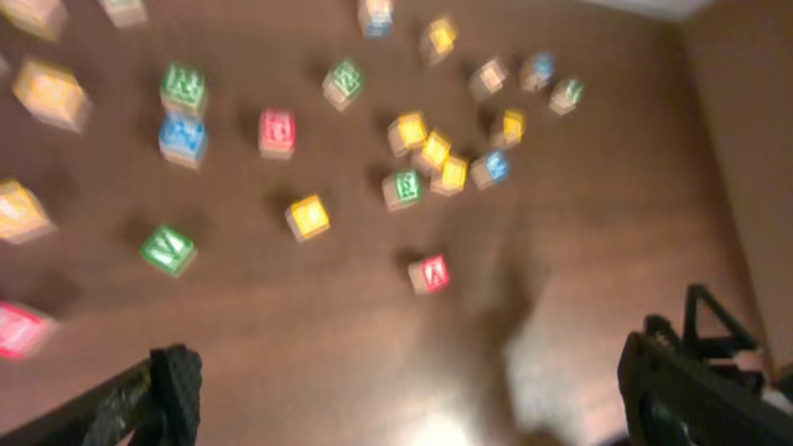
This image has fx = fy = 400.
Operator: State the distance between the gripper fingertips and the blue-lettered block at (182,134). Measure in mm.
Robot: 355mm
